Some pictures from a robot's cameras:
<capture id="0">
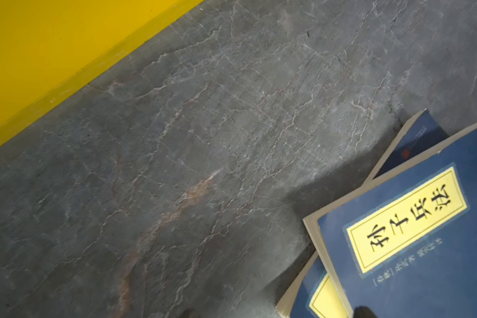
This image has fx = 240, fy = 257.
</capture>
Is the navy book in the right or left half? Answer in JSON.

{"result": "right"}

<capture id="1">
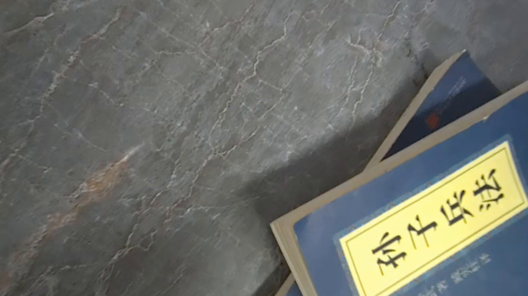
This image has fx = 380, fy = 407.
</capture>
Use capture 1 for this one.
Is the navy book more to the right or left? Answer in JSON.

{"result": "right"}

